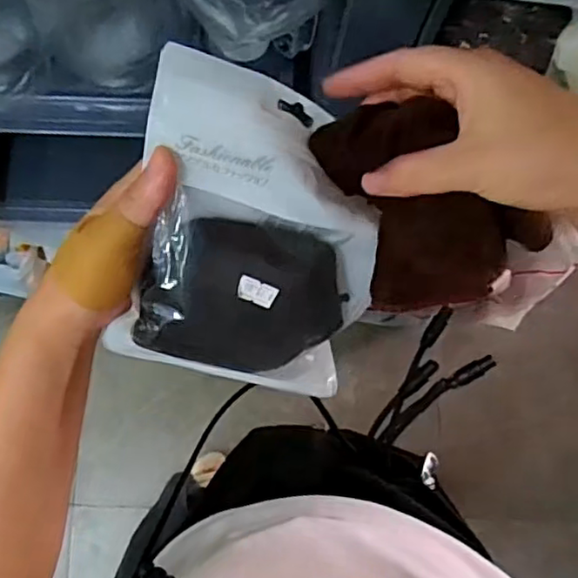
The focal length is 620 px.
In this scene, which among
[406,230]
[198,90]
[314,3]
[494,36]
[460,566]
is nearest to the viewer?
[198,90]

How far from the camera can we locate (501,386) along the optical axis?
1.35 m

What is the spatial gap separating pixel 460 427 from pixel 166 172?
1.25 m

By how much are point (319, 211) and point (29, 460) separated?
0.20 m

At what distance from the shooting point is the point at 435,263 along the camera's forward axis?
327 millimetres

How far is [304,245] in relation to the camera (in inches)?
13.12

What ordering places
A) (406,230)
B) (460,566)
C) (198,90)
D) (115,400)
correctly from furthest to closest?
1. (115,400)
2. (460,566)
3. (406,230)
4. (198,90)

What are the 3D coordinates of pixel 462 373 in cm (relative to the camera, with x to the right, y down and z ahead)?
(11.7, 5.8, 43.1)

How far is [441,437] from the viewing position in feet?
4.63

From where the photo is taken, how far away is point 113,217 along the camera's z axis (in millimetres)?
289

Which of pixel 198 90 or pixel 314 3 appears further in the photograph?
pixel 314 3

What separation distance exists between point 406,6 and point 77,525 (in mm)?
1187

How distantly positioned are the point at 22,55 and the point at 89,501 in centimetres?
99.8

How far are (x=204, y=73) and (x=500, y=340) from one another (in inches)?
46.37

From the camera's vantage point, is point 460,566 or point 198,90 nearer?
point 198,90

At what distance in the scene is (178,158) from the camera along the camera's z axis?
29.3 cm

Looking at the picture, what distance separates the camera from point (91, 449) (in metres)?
1.30

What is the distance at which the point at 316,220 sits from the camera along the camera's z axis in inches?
12.47

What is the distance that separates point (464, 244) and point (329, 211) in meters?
0.07

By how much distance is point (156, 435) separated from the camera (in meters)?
1.32

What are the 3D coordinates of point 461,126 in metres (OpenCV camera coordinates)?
(0.077, -0.073, 0.291)

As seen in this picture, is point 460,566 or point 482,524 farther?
point 482,524

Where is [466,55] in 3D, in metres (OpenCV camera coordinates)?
(0.078, -0.103, 0.289)
